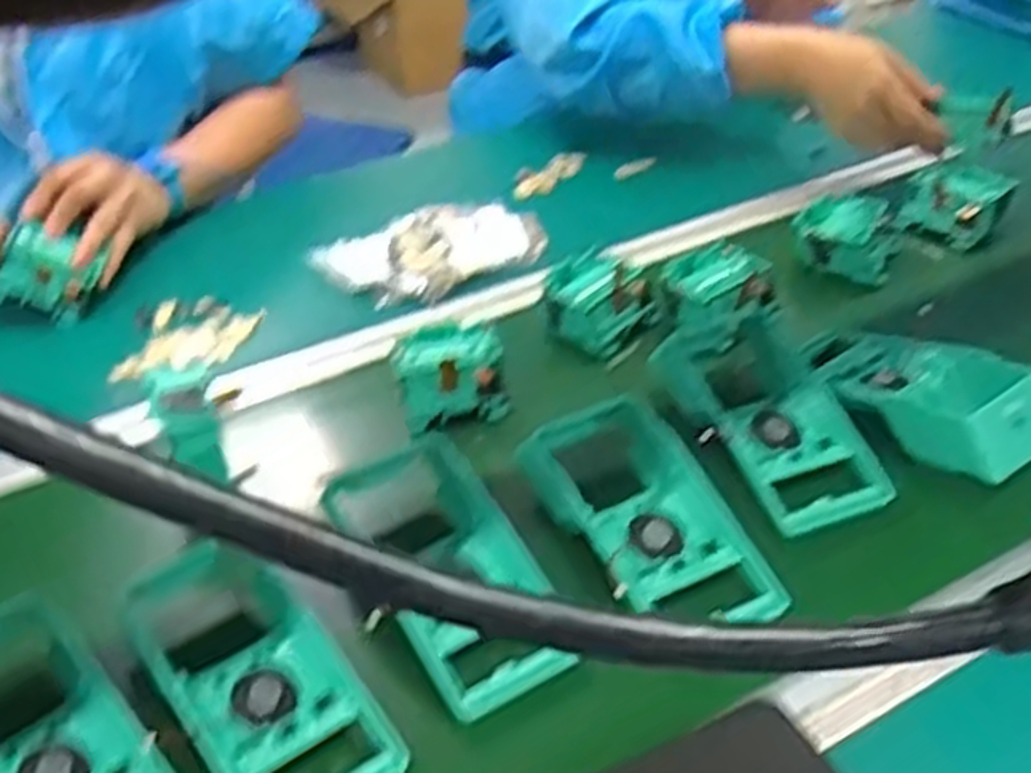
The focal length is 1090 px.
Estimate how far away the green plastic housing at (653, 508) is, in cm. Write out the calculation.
Edge pixels: (593, 404), (749, 621)
Actual span ≈ 16.1 cm
Span in pixels = √((749 - 593)² + (621 - 404)²) = 267 px
Depth = focal length · actual span / span in pixels = 1090 · 16.1 / 267 = 65.7 cm
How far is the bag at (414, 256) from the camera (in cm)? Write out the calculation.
Edge pixels: (339, 288), (532, 213)
Actual span ≈ 17.9 cm
Span in pixels = √((532 - 339)² + (288 - 213)²) = 207 px
Depth = focal length · actual span / span in pixels = 1090 · 17.9 / 207 = 94.3 cm
